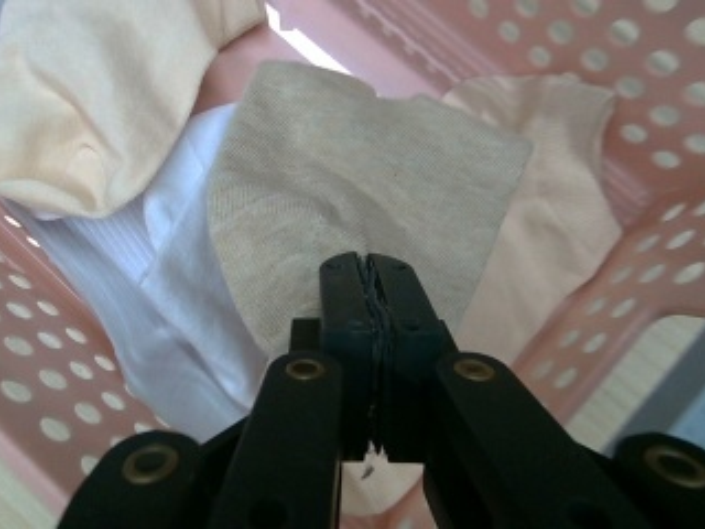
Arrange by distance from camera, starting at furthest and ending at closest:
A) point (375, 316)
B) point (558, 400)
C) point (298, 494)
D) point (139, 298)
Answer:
point (139, 298), point (558, 400), point (375, 316), point (298, 494)

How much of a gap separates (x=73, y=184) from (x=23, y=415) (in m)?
0.086

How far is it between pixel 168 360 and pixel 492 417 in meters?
0.146

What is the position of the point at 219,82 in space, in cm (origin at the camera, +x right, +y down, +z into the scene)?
(-5.6, -7.7, 19.8)

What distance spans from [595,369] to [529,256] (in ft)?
0.182

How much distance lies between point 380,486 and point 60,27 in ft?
0.674

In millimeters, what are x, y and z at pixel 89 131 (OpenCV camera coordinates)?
(-97, -49, 170)

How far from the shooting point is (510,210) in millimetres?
196

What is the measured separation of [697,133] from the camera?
16.5 centimetres

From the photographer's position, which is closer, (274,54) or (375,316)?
(375,316)

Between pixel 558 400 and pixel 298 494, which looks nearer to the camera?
pixel 298 494

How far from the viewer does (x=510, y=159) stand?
0.568ft

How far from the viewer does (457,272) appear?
0.543ft

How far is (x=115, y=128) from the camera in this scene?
0.163m

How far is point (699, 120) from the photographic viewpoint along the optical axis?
0.160 meters

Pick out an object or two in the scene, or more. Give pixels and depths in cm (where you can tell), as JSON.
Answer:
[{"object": "grey sock", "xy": [351, 208]}, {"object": "cream sock", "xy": [91, 100], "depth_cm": 16.4}]

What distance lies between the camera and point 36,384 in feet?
0.431

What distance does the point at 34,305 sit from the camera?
0.540 ft
